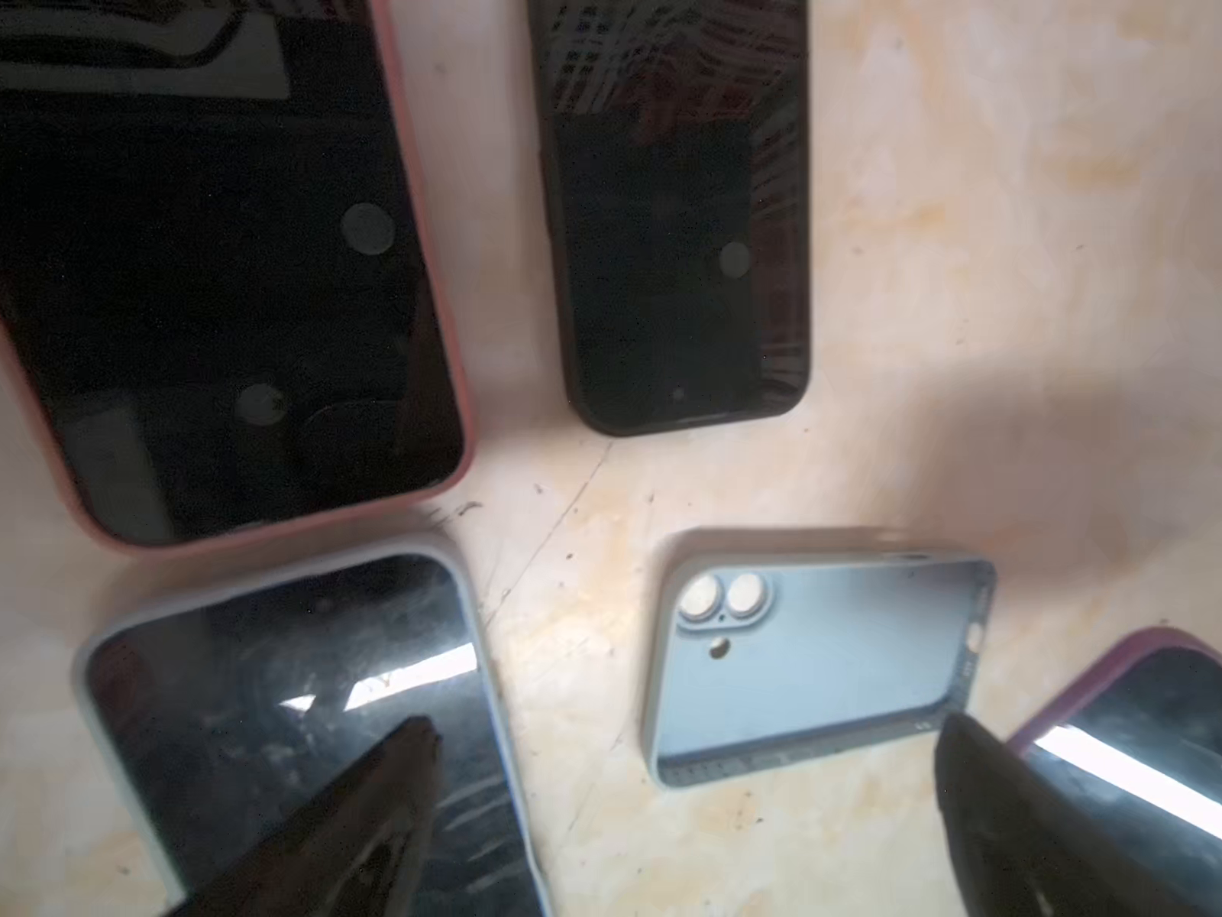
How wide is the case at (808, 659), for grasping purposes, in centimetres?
Approx. 7.9 centimetres
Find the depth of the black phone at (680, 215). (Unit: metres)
Approx. 0.133 metres
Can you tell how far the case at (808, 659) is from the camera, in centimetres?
Approx. 19.2 centimetres
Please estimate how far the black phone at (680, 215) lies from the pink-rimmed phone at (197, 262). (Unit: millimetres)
Approx. 101 millimetres
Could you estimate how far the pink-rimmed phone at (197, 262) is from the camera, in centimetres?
Approx. 9.8 centimetres
